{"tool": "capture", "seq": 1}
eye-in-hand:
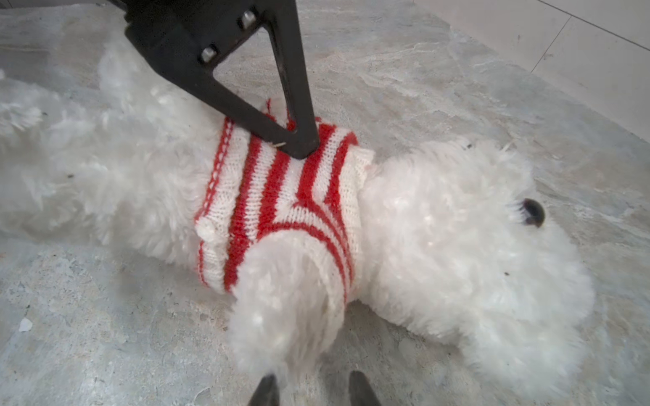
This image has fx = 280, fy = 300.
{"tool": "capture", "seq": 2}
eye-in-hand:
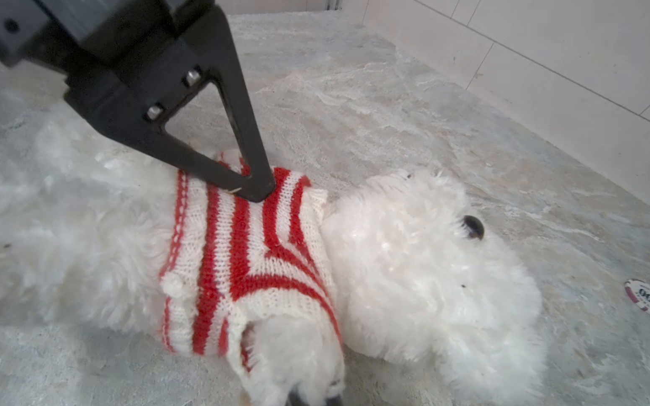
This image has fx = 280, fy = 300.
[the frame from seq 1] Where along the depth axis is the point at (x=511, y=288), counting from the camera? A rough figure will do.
It's roughly 13 cm from the lens.
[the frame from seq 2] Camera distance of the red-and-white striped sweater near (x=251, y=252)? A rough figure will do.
Somewhere near 12 cm.
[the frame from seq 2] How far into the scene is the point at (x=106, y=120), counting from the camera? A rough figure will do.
10 cm.
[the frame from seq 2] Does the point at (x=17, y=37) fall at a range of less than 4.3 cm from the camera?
no
